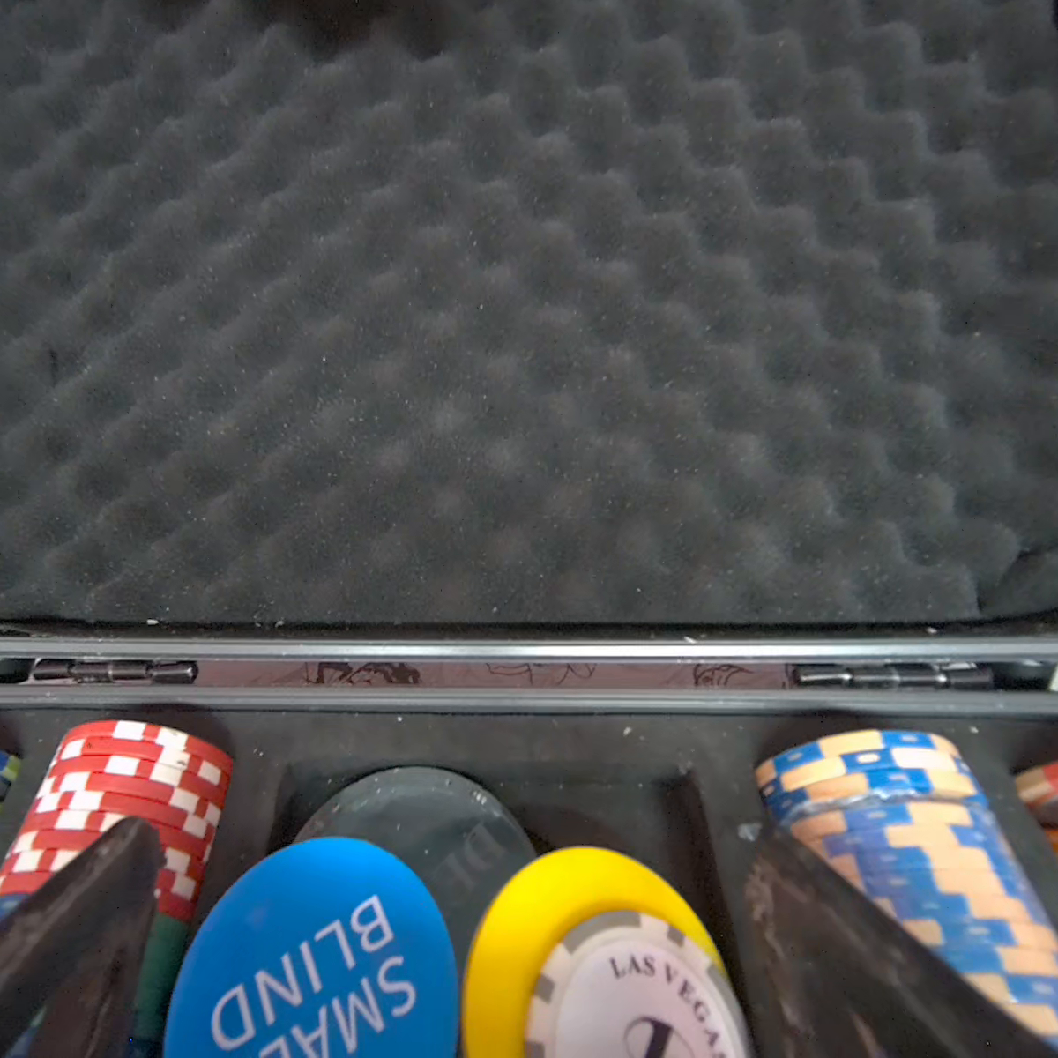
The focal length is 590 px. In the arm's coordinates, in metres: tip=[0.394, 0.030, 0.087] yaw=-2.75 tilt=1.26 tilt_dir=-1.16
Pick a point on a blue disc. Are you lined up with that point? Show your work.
Blue disc: pixel (310, 953)
Where the gripper would land if lowered straight down: (461, 909)
Offset right in the image ≈ -0.026 m
Offset up in the image ≈ -0.009 m
Image right, in the arm's axes = (cos(yaw), sin(yaw)) = (cos(-2.75), sin(-2.75)) = (-0.924, -0.382)
Image up, in the arm's axes = (-sin(yaw), cos(yaw)) = (0.382, -0.924)
Move = offset right * image right + offset up * image up = -0.026 * (-0.924, -0.382) + (-0.009) * (0.382, -0.924) = (0.021, 0.018) m
Goal = tip + move = (0.394, 0.030) + (0.021, 0.018) = (0.415, 0.048) m
Length of the move = sqrt(0.021^2 + 0.018^2) = 0.028 m
Lined up (within 0.02 m)? 0.028 >= 0.02, so no
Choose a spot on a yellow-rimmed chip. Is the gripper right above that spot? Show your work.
Yellow-rimmed chip: pixel (613, 971)
Where the gripper would land if lowered straight down: (461, 909)
Offset right in the image ≈ 0.027 m
Offset up in the image ≈ -0.011 m
Image right, in the arm's axes = (cos(yaw), sin(yaw)) = (cos(-2.75), sin(-2.75)) = (-0.924, -0.382)
Image up, in the arm's axes = (-sin(yaw), cos(yaw)) = (0.382, -0.924)
Move = offset right * image right + offset up * image up = 0.027 * (-0.924, -0.382) + (-0.011) * (0.382, -0.924) = (-0.029, 0.000) m
Goal = tip + move = (0.394, 0.030) + (-0.029, 0.000) = (0.365, 0.030) m
Length of the move = sqrt((-0.029)^2 + 0.000^2) = 0.029 m
Lined up (within 0.02 m)? 0.029 >= 0.02, so no
